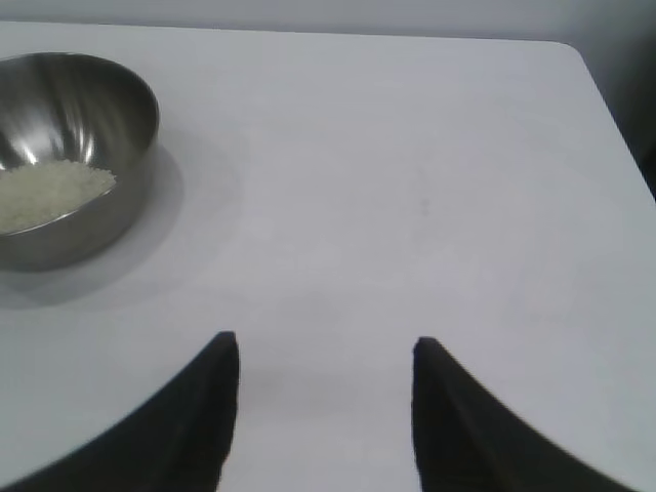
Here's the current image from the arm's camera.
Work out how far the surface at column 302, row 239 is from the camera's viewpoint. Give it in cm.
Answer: ~43.6 cm.
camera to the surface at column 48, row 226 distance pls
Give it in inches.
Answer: ~13.4 in.
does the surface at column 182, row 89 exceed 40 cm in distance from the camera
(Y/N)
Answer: Y.
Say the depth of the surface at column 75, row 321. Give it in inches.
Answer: ~15.1 in.
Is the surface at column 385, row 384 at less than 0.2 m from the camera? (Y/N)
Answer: N.
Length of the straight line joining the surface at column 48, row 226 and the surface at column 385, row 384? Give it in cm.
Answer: ~24.3 cm.
